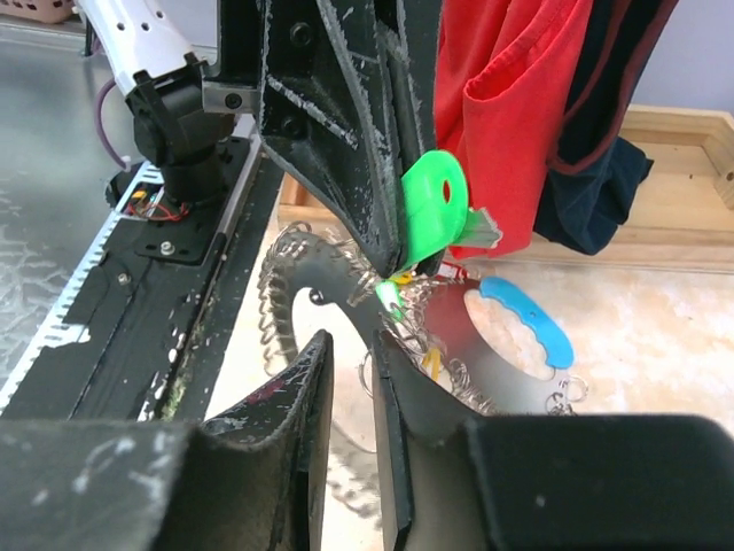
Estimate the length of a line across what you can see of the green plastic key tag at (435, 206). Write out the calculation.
Real size ≈ 2.3 cm
Edge pixels: (435, 150), (435, 251)
Apparent size = 251 - 150 = 101 px
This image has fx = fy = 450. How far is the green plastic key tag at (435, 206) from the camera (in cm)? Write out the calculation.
Depth = focal length * real size / apparent size = 450 * 2.3 / 101 = 10.2 cm
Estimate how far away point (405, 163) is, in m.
0.119
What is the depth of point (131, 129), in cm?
57.3
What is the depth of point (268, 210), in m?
0.522
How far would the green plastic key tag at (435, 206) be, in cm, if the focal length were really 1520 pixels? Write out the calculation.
Depth = focal length * real size / apparent size = 1520 * 2.3 / 101 = 34.6 cm
